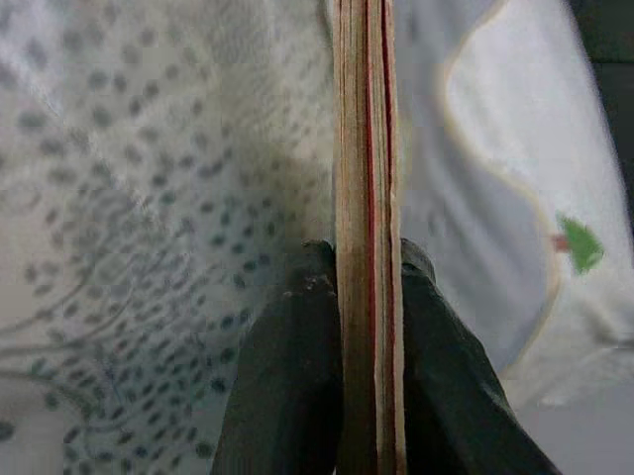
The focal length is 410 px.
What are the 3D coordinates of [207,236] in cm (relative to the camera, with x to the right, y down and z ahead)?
(-5.1, 0.0, 18.5)

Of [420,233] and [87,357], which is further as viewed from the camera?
[420,233]

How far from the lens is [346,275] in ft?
0.23

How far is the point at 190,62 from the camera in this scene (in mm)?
205

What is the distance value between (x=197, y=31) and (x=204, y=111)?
50mm

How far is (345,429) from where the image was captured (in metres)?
0.07

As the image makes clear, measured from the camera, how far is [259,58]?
26.0 centimetres

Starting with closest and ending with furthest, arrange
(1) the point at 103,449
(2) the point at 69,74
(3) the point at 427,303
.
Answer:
(3) the point at 427,303 < (1) the point at 103,449 < (2) the point at 69,74

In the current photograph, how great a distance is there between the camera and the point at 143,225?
0.527 feet

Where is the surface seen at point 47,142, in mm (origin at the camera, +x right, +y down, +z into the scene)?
(-94, -32, 140)

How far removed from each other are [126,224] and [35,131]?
42 millimetres

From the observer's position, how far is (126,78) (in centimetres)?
17.2

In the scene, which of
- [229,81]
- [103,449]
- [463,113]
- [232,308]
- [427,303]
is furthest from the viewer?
[463,113]

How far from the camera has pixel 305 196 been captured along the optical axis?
0.26m

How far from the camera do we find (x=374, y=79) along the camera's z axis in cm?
7.8

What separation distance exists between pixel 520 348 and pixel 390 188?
218 mm

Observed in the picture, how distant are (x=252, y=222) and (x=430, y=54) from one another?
186mm

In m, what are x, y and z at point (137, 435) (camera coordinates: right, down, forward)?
(-0.062, 0.069, 0.139)

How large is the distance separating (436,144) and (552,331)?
13.9 cm

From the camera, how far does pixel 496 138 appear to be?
26.2cm

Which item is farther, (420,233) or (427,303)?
(420,233)

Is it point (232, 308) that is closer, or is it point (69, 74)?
point (69, 74)

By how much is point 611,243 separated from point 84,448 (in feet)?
1.01
